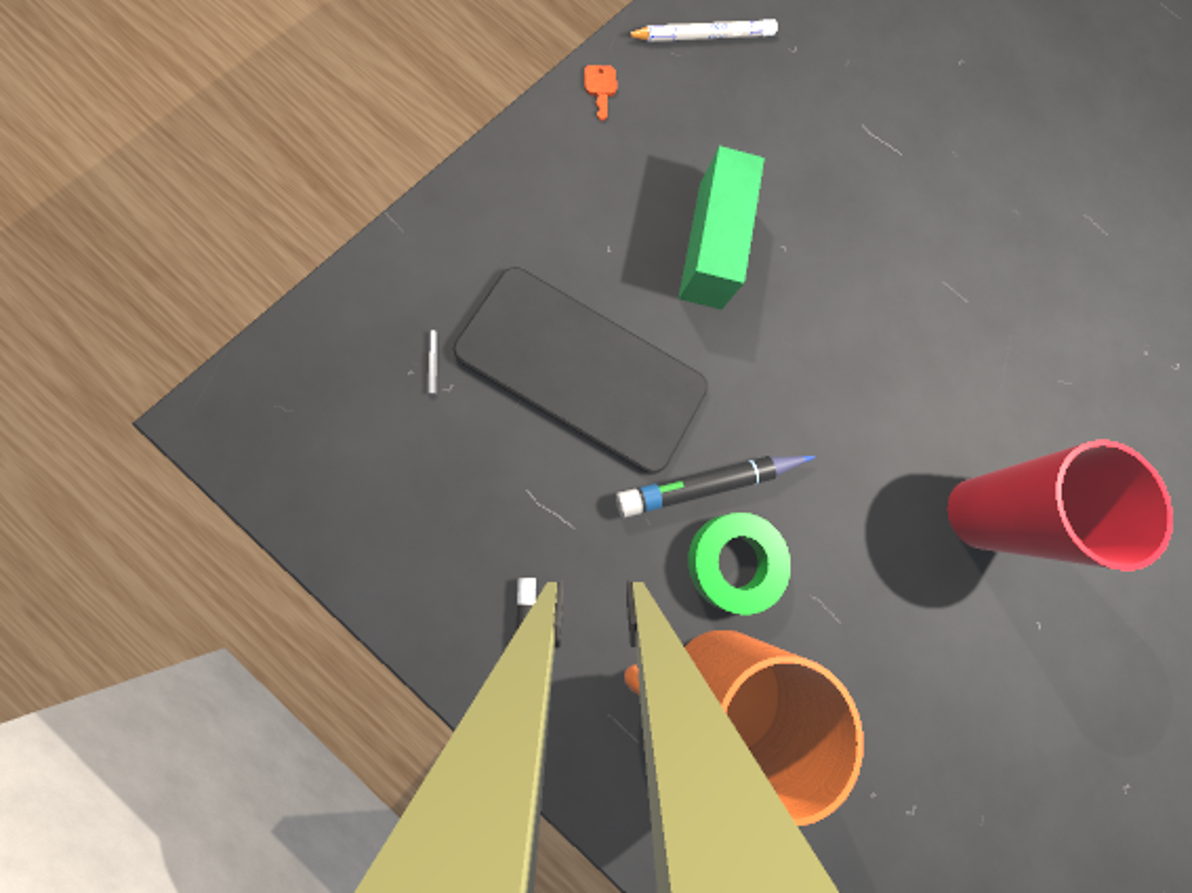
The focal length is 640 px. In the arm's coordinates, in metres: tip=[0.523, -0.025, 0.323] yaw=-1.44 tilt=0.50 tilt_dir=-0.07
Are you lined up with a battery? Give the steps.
Battery: at (524, 597)
Spot straight below the gripper: (553, 566)
Gap right in the image ≈ -0.016 m
Gap up in the image ≈ -0.017 m
Image right, in the arm's axes = (cos(yaw), sin(yaw)) = (cos(-1.44), sin(-1.44)) = (0.130, -0.991)
Image up, in the arm's axes = (-sin(yaw), cos(yaw)) = (0.991, 0.130)
Move = gap right × image right + gap up × image up = -0.016 × (0.130, -0.991) + (-0.017) × (0.991, 0.130) = (-0.019, 0.014) m
Target = tip + move = (0.523, -0.025) + (-0.019, 0.014) = (0.504, -0.011) m
Distance to move = √((-0.019)² + 0.014²) = 0.024 m
Lined up (within 0.02 m)? 0.024 ≥ 0.02, so no
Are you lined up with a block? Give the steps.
Block: at (722, 230)
Spot straight below the gripper: (553, 566)
Gap right in the image ≈ 0.103 m
Gap up in the image ≈ 0.208 m
Image right, in the arm's axes = (cos(yaw), sin(yaw)) = (cos(-1.44), sin(-1.44)) = (0.130, -0.991)
Image up, in the arm's axes = (-sin(yaw), cos(yaw)) = (0.991, 0.130)
Move = gap right × image right + gap up × image up = 0.103 × (0.130, -0.991) + 0.208 × (0.991, 0.130) = (0.220, -0.075) m
Target = tip + move = (0.523, -0.025) + (0.220, -0.075) = (0.743, -0.100) m
Distance to move = √(0.220² + (-0.075)²) = 0.232 m
Lined up (within 0.02 m)? 0.232 ≥ 0.02, so no
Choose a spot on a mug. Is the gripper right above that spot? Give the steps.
Mug: at (783, 717)
Spot straight below the gripper: (553, 566)
Gap right in the image ≈ 0.136 m
Gap up in the image ≈ -0.086 m
Image right, in the arm's axes = (cos(yaw), sin(yaw)) = (cos(-1.44), sin(-1.44)) = (0.130, -0.991)
Image up, in the arm's axes = (-sin(yaw), cos(yaw)) = (0.991, 0.130)
Move = gap right × image right + gap up × image up = 0.136 × (0.130, -0.991) + (-0.086) × (0.991, 0.130) = (-0.068, -0.146) m
Target = tip + move = (0.523, -0.025) + (-0.068, -0.146) = (0.455, -0.171) m
Distance to move = √((-0.068)² + (-0.146)²) = 0.161 m
Lined up (within 0.02 m)? 0.161 ≥ 0.02, so no
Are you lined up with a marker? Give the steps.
Marker: at (705, 484)
Spot straight below the gripper: (553, 566)
Gap right in the image ≈ 0.094 m
Gap up in the image ≈ 0.049 m
Image right, in the arm's axes = (cos(yaw), sin(yaw)) = (cos(-1.44), sin(-1.44)) = (0.130, -0.991)
Image up, in the arm's axes = (-sin(yaw), cos(yaw)) = (0.991, 0.130)
Move = gap right × image right + gap up × image up = 0.094 × (0.130, -0.991) + 0.049 × (0.991, 0.130) = (0.061, -0.087) m
Target = tip + move = (0.523, -0.025) + (0.061, -0.087) = (0.584, -0.112) m
Distance to move = √(0.061² + (-0.087)²) = 0.106 m
Lined up (within 0.02 m)? 0.106 ≥ 0.02, so no
